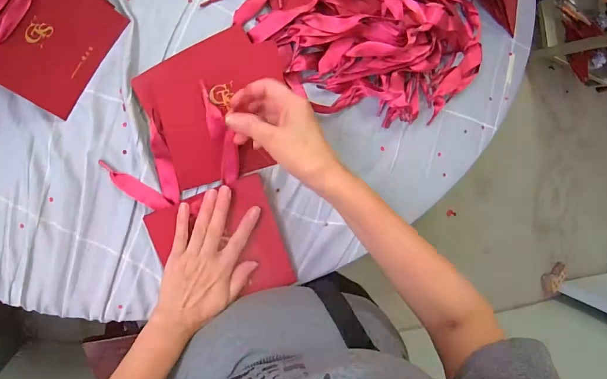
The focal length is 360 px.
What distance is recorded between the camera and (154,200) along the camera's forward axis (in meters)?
0.38

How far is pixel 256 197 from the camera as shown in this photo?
1.329 feet

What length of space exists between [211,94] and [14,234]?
0.30 m

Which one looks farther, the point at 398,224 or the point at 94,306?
the point at 94,306

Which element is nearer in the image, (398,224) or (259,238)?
(398,224)

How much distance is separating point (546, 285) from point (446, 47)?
6.150 ft

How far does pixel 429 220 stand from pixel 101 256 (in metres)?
1.27

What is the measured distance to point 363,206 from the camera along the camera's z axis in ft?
1.05

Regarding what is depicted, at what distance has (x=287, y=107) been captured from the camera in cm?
32.9

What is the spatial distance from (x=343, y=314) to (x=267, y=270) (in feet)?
0.35

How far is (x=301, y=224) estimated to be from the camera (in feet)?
1.42

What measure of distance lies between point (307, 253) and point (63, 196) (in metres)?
0.30

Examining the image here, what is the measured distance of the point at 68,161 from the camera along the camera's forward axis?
355 mm

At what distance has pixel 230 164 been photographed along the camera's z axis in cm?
38.9

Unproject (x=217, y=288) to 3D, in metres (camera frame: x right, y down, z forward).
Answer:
(-0.095, 0.109, 0.381)

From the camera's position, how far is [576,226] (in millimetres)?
1643

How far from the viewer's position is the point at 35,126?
337mm

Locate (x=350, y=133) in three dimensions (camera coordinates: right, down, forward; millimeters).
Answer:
(57, -69, 437)

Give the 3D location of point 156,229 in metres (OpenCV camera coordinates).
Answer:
(-0.163, 0.044, 0.381)

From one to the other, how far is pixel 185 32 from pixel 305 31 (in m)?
0.14
